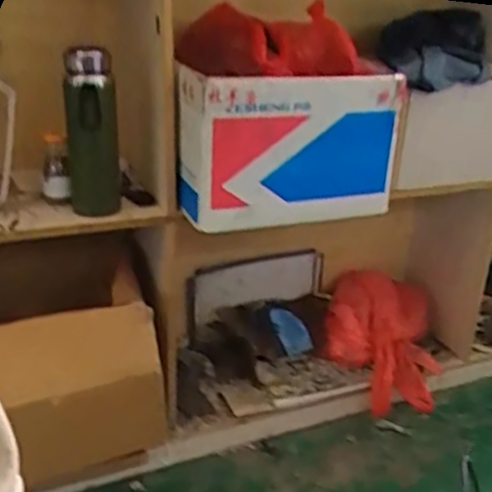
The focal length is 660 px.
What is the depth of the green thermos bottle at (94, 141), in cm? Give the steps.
Edges: (85, 45), (99, 215)
Actual size ≈ 28.1 cm
Apparent size = √((99 - 85)² + (215 - 45)²) = 171 px
Depth = focal length × actual size / apparent size = 660 × 28.1 / 171 = 108.5 cm
